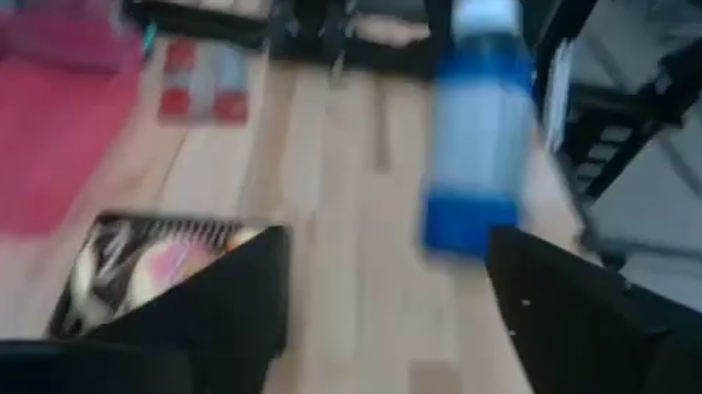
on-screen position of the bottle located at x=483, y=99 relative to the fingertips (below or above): Above
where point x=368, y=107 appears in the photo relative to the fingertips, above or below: Above
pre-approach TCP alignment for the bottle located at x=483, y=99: Right by 33 millimetres / up by 23 millimetres
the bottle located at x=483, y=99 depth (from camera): 153 millimetres
